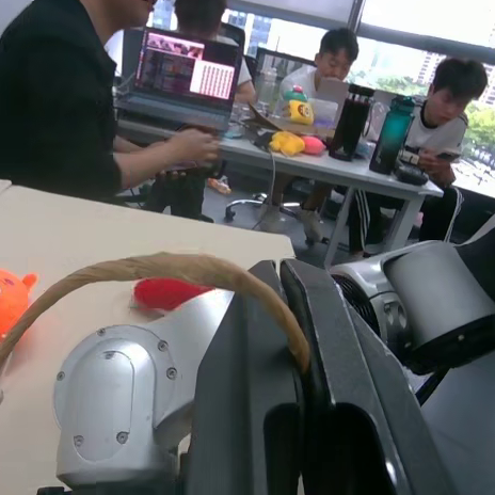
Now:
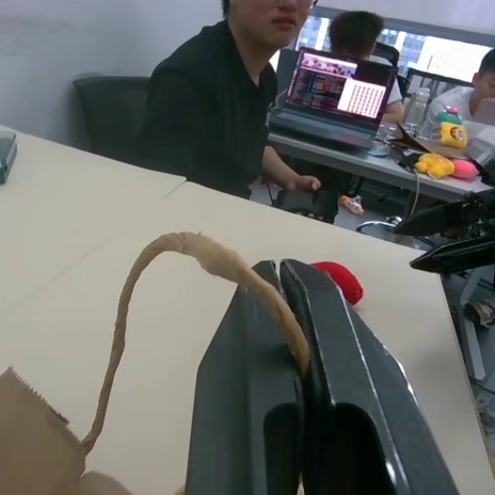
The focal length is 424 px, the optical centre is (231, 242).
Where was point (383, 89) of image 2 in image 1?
[232, 69]
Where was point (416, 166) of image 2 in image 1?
[270, 146]
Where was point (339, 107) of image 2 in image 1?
[191, 89]
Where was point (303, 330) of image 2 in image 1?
on the gripper
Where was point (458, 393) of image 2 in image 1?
hidden
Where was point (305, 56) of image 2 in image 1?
[150, 36]
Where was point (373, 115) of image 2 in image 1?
[226, 96]
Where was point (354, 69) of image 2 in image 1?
[202, 50]
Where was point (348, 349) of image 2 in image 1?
on the gripper
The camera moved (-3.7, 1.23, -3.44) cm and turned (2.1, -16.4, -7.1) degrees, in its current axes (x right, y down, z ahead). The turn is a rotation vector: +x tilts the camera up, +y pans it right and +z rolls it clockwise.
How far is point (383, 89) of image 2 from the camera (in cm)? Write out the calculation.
Same point in image 1: (232, 69)
Lens distortion: small
Corrected for the turn = (232, 69) rotated by (-2.1, 16.4, 7.1) degrees = (377, 88)
Disparity in x = 377 − 383 = -6 px, too small to triangulate
Depth ≈ 135.3 cm
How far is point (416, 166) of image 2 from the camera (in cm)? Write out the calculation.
Same point in image 1: (270, 146)
Lens distortion: small
Corrected for the turn = (270, 146) rotated by (-2.1, 16.4, 7.1) degrees = (410, 170)
Disparity in x = 410 − 416 = -6 px, too small to triangulate
Depth ≈ 123.3 cm
